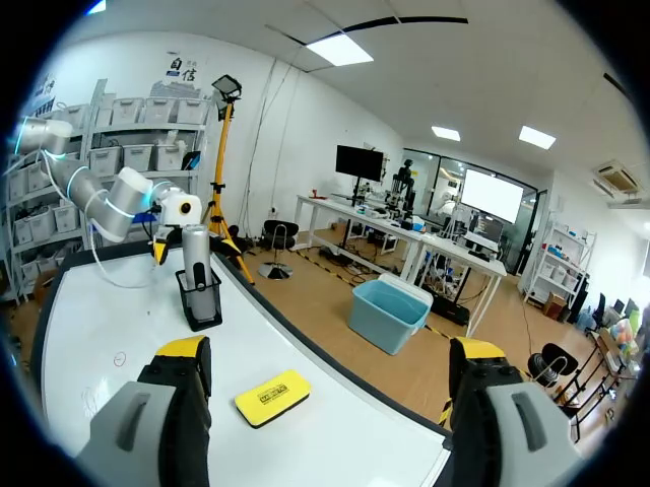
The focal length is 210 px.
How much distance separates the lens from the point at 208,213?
207.4 centimetres

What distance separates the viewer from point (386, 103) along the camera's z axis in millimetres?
3235

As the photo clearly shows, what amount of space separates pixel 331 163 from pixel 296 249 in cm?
170.9

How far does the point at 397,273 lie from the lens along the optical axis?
2778mm

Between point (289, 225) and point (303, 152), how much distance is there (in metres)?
1.705

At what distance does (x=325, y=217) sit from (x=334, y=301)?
2.339 m

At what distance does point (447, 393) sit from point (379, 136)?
15.936 feet

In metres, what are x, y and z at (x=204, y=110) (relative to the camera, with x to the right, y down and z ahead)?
(-1.126, -1.241, 1.372)

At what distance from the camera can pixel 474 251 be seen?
162.8cm

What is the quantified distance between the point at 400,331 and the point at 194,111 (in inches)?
94.77

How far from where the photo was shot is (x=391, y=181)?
5.426 m

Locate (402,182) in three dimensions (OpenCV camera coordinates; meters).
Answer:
(1.309, -1.202, 3.593)

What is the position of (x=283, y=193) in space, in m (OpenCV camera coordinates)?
(-0.684, -0.814, 3.035)

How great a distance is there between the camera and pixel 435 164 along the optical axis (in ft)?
16.322

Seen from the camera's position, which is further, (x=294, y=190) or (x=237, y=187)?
(x=294, y=190)

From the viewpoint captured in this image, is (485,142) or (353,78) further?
(485,142)

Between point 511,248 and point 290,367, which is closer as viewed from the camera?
point 290,367

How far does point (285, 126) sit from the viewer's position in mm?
2582

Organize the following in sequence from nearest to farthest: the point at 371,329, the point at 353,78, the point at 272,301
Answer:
the point at 371,329 → the point at 272,301 → the point at 353,78

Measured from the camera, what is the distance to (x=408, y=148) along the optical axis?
5.353 meters

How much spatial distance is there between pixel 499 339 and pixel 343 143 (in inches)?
151.37

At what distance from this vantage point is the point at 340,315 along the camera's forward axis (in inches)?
68.83

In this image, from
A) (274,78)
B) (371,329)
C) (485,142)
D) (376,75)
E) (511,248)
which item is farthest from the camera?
(511,248)
